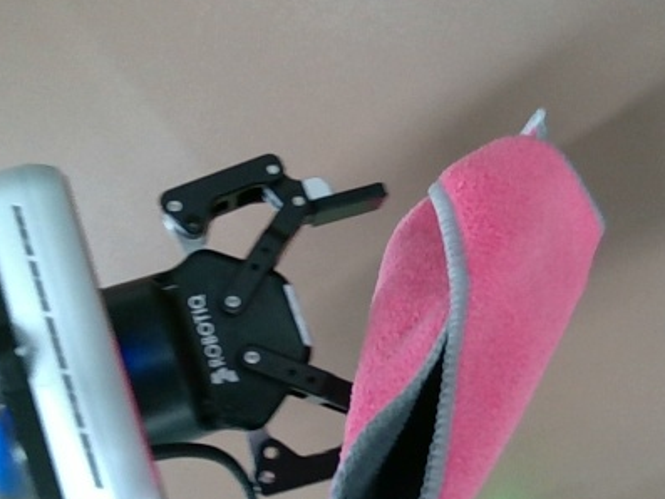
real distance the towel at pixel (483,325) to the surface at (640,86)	40 cm.
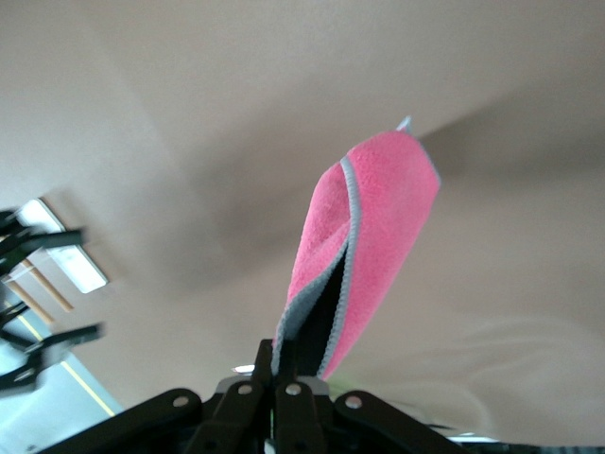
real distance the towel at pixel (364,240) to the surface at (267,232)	49 cm.
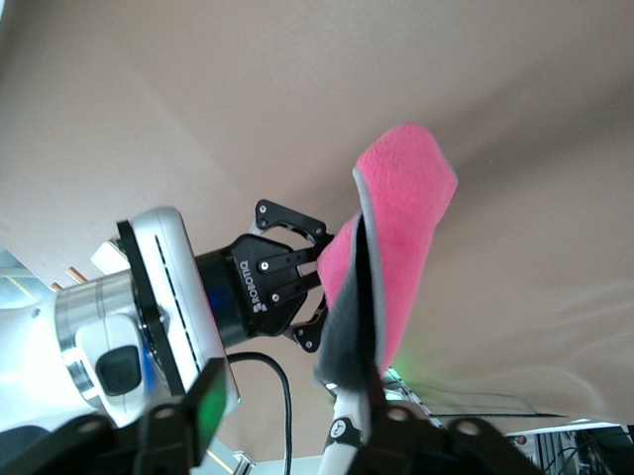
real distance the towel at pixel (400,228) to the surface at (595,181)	43 cm.
